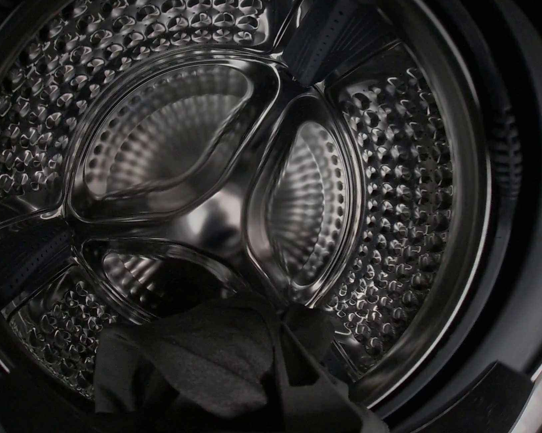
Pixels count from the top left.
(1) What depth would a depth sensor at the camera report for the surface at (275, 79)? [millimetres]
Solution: 224
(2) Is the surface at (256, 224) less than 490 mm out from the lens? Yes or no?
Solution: Yes
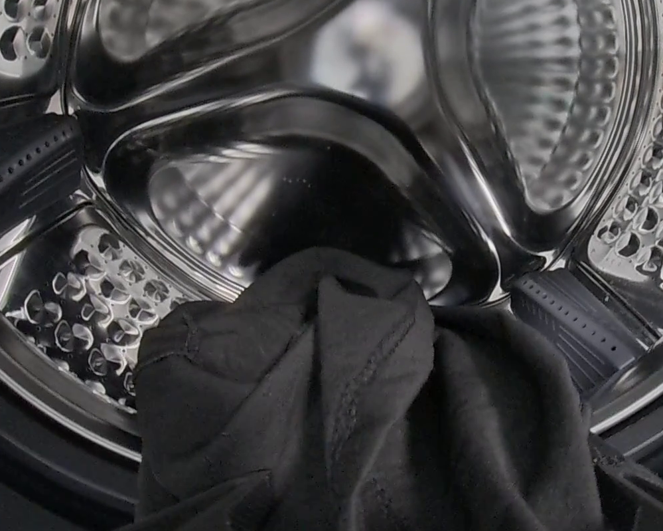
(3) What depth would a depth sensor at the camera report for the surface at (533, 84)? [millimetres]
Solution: 238
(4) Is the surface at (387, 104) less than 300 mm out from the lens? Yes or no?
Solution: Yes
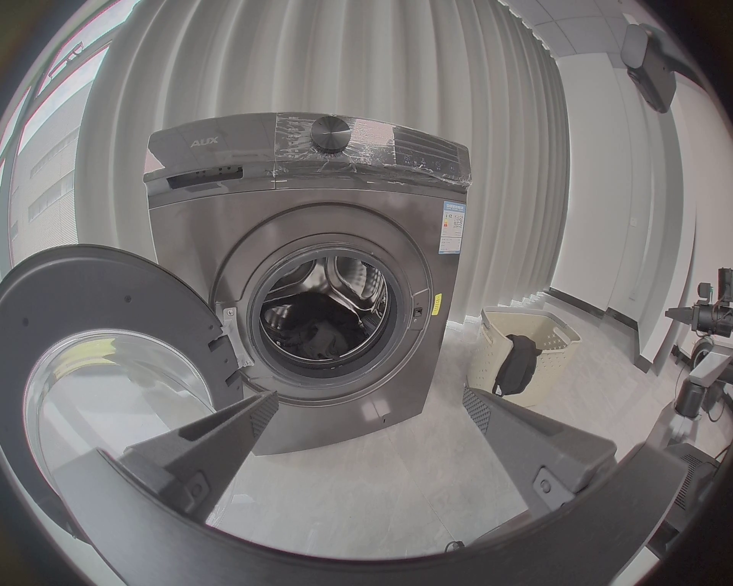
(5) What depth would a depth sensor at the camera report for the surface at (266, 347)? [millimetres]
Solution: 358
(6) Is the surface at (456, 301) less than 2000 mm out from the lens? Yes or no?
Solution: Yes
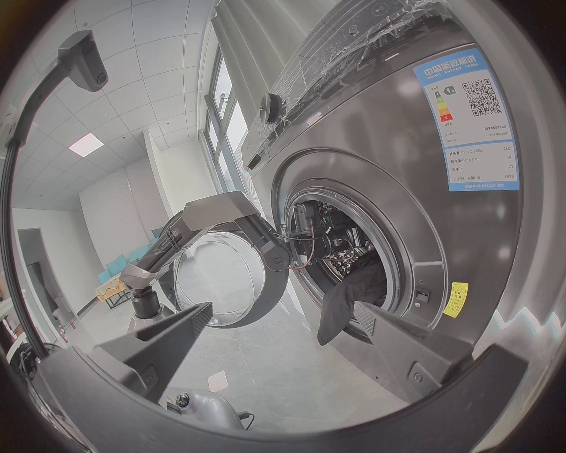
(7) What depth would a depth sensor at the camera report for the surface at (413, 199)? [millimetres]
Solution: 124
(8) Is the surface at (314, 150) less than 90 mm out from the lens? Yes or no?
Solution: No
